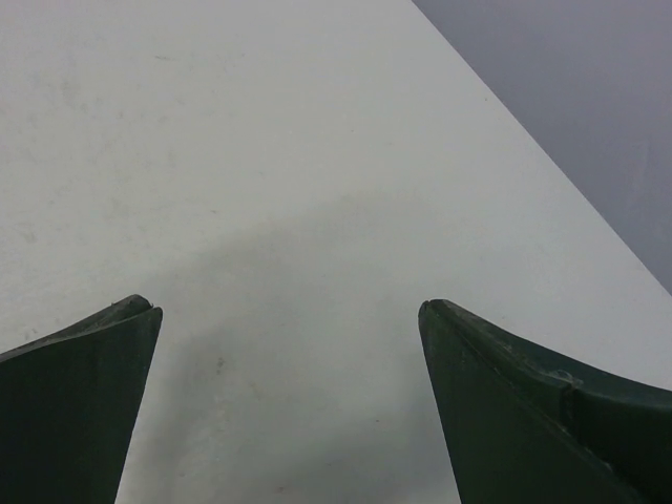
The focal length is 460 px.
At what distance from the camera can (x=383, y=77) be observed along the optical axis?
281 millimetres

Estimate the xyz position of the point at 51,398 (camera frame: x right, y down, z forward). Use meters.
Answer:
(-0.055, 0.028, 0.083)

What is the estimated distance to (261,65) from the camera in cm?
26.6

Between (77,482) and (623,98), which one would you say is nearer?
(77,482)

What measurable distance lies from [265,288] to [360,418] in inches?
2.68

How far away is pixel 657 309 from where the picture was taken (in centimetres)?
24.2

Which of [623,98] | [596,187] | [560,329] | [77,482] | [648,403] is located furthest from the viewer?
[596,187]

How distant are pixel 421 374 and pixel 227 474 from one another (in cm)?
8.9

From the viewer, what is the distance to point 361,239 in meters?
0.23

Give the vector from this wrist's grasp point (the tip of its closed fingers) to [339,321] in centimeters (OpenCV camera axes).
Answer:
(1.7, 1.3, 5.4)

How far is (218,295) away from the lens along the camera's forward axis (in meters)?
0.20

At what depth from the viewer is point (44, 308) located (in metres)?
0.18

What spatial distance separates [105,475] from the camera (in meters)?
0.11

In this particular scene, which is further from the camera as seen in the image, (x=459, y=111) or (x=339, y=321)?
(x=459, y=111)

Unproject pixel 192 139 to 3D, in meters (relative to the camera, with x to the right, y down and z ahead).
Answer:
(-0.075, -0.059, 0.231)

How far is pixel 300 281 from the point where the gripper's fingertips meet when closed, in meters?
0.06

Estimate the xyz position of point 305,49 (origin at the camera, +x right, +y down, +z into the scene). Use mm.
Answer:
(-19, -124, 278)

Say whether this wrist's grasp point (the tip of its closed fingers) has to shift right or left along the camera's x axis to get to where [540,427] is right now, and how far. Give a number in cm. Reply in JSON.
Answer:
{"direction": "right", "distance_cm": 5.1}

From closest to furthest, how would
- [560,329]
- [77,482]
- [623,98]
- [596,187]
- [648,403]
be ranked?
[648,403]
[77,482]
[560,329]
[623,98]
[596,187]

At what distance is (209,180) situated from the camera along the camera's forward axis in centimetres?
22.2

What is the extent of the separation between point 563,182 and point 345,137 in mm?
128

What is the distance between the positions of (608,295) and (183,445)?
0.21 meters

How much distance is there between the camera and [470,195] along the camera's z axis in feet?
0.82

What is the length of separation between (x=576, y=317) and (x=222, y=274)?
0.17 m

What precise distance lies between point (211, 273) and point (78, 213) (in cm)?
6.9

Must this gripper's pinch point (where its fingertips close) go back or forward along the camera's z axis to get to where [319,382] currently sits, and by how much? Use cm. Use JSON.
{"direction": "forward", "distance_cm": 4.0}

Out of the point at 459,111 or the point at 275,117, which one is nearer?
the point at 275,117
